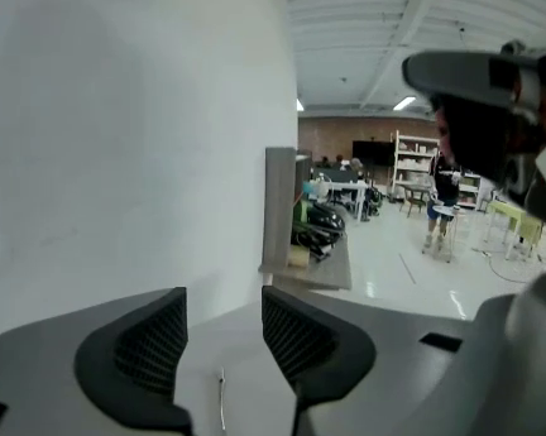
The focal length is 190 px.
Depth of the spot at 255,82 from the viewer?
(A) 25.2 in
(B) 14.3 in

(A) 25.2 in

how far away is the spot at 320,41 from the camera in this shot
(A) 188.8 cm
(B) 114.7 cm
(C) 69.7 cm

(A) 188.8 cm

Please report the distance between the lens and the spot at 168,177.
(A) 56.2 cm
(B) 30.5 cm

(B) 30.5 cm

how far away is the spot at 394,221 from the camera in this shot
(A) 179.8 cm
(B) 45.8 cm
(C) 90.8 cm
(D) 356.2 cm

(D) 356.2 cm

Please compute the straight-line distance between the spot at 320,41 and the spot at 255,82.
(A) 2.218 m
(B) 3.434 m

(A) 2.218 m

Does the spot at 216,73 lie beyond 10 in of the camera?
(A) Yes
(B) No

(A) Yes

